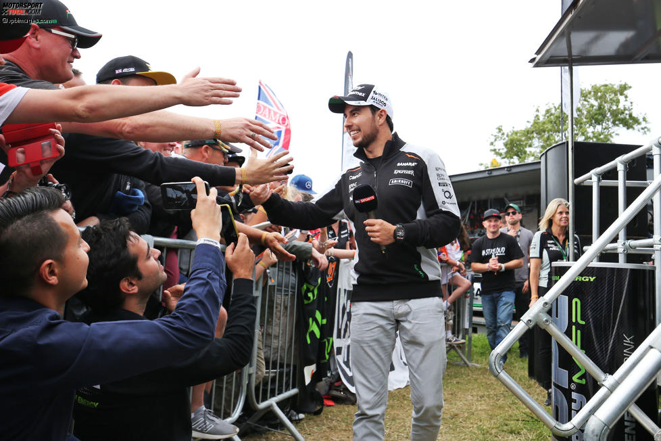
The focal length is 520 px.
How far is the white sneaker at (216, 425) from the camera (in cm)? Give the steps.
Opposite edges: (192, 413), (230, 437)
Physical size parallel to the image plane ≈ 27.6 cm
Apparent size = √((230 − 192)² + (437 − 413)²) = 45 px
Depth = focal length × physical size / apparent size = 520 × 27.6 / 45 = 318.9 cm
